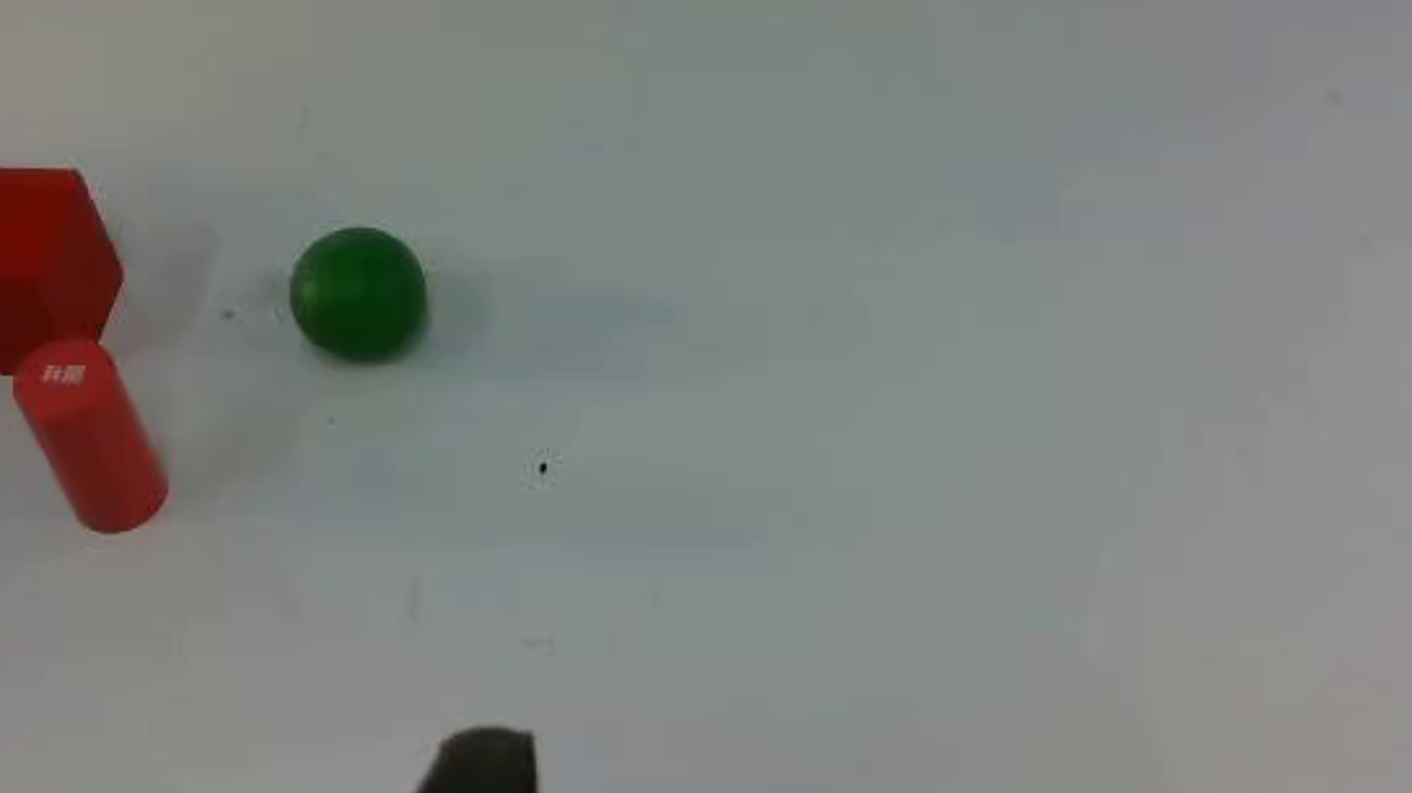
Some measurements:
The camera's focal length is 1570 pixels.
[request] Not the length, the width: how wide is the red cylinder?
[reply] The red cylinder: about 27 millimetres.
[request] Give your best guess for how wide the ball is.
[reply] Best guess: 43 millimetres.
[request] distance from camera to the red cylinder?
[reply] Roughly 442 millimetres.
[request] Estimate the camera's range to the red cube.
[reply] Looks like 492 millimetres.
